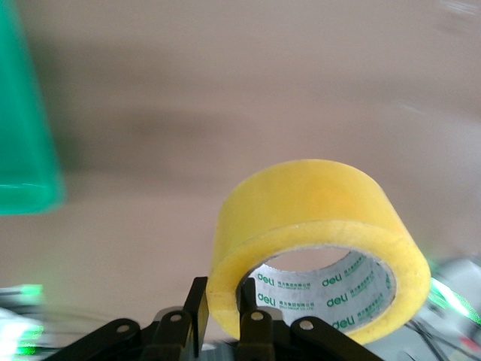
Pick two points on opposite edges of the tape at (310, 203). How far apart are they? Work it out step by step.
Real size ≈ 9.3 cm
Edges: (214, 246), (422, 255)
Apparent size = √((422 − 214)² + (255 − 246)²) = 208 px
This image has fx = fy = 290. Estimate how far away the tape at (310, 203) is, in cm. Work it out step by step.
Distance = focal length × real size / apparent size = 290 × 9.3 / 208 = 13.0 cm
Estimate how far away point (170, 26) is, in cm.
32.2
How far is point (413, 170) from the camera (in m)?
0.54
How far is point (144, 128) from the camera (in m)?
0.38
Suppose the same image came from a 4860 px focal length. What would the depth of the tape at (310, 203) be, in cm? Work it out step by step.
Distance = focal length × real size / apparent size = 4860 × 9.3 / 208 = 217.3 cm
